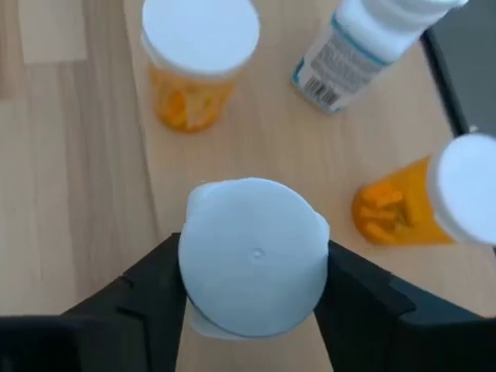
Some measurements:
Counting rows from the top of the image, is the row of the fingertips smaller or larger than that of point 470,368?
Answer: Smaller.
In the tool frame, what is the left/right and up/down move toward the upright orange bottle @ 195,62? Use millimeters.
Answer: 19 mm to the left, 55 mm up.
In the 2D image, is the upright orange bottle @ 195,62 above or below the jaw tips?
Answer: Above.
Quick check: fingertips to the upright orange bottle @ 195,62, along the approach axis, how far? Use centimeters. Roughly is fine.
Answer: 3 cm.
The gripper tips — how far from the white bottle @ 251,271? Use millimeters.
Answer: 26 mm.
